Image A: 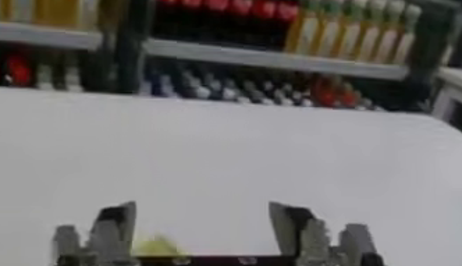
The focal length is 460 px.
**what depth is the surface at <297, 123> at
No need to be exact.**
The surface at <297, 123> is at a depth of 691 mm.

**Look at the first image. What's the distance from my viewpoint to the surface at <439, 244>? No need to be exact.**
The surface at <439, 244> appears at a camera distance of 505 mm.

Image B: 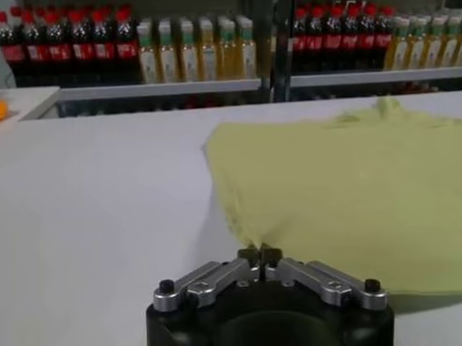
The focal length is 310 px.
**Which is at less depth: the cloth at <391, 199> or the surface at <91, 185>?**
Checking the cloth at <391, 199> against the surface at <91, 185>, the one with less depth is the cloth at <391, 199>.

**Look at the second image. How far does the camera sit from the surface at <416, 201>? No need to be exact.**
The camera sees the surface at <416, 201> at a depth of 370 mm.

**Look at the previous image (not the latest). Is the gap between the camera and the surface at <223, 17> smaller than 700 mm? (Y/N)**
N

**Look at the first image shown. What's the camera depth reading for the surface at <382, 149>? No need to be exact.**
The camera is separated from the surface at <382, 149> by 689 mm.

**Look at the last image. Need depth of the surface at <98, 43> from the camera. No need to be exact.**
The camera is separated from the surface at <98, 43> by 1059 mm.

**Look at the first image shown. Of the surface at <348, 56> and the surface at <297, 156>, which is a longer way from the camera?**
Checking the surface at <348, 56> against the surface at <297, 156>, the farther from the camera turns out to be the surface at <348, 56>.

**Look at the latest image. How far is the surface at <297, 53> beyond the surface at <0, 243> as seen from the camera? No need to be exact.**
The extra depth of the surface at <297, 53> over the surface at <0, 243> is 840 mm.

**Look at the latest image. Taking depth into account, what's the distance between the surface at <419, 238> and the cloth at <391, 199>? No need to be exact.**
Between the surface at <419, 238> and the cloth at <391, 199>, the distance is 69 mm.

